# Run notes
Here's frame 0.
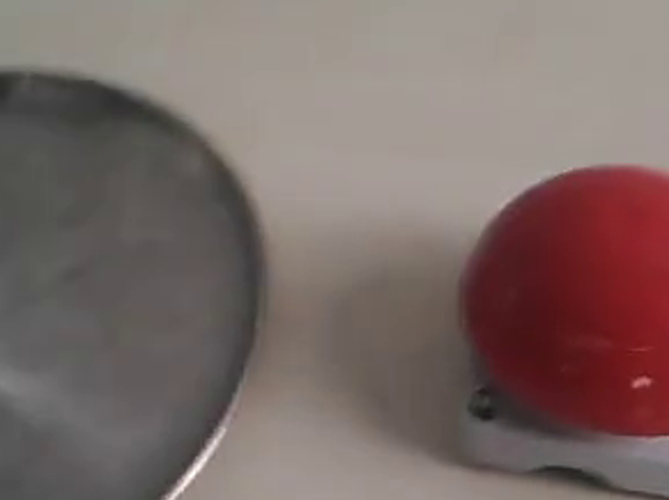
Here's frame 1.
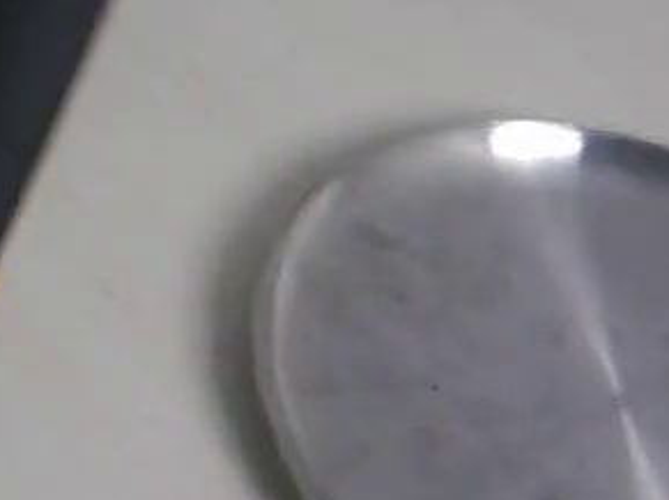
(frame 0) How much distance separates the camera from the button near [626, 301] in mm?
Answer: 298 mm
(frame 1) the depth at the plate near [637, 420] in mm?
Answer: 375 mm
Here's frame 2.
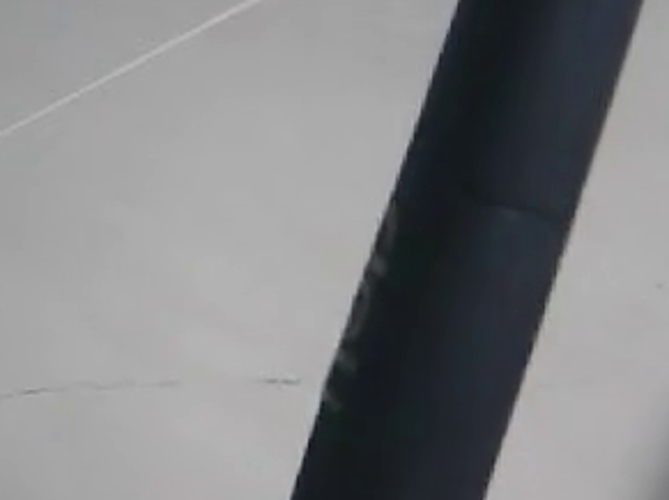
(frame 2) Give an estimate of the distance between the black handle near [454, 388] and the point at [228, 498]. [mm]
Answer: 302 mm
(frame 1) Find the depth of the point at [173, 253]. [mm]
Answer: 398 mm
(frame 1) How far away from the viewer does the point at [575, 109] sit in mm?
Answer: 505 mm
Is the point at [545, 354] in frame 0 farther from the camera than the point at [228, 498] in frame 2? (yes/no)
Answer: no
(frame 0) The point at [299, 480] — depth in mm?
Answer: 356 mm
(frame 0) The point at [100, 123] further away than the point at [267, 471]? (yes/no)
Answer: yes
